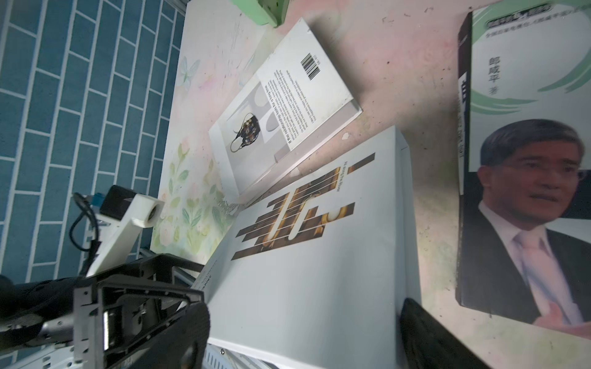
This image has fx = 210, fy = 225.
From the camera's viewpoint, would 'go left of the tilted barred book located at column 303, row 303' be a good hint for finding the portrait book located at column 518, row 208?

no

Is there more horizontal room between the portrait book located at column 518, row 208 and the left edge of the photo than between it and the right edge?

yes

Using top-left origin pixel coordinates, which of the portrait book located at column 518, row 208 or the tilted barred book located at column 303, row 303 has the maximum vertical coordinate?

the tilted barred book

